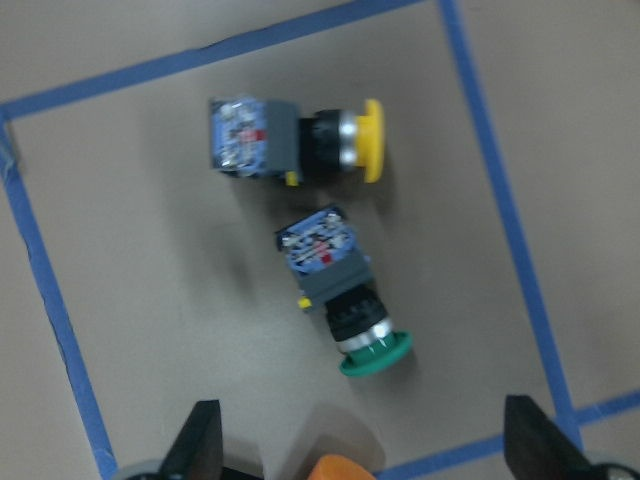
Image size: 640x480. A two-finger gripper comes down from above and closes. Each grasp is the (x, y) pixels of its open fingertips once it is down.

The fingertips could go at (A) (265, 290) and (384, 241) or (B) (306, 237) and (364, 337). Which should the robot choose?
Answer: A

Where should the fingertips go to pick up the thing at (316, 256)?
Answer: [[283, 315], [387, 261]]

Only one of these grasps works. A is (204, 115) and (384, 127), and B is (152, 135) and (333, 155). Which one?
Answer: A

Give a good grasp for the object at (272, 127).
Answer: [[204, 161], [383, 162]]

